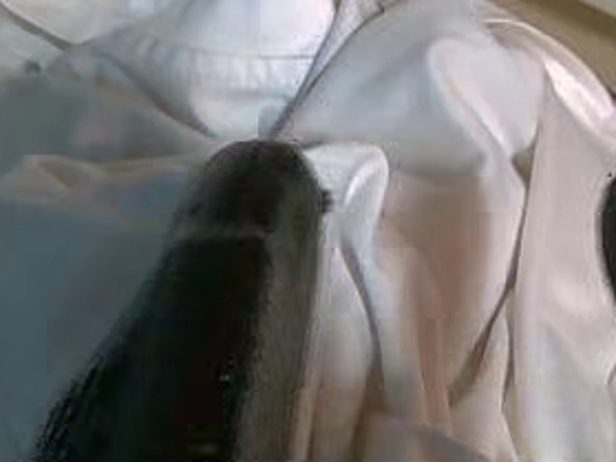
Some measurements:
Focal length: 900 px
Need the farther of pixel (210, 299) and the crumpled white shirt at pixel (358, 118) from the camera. crumpled white shirt at pixel (358, 118)
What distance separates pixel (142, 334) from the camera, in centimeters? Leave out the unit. 7.0
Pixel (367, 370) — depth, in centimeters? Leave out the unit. 13.2
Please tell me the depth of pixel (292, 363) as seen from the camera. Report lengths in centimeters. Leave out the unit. 8.2
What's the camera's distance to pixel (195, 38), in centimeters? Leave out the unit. 22.1
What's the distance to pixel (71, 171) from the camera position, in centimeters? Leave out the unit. 19.6
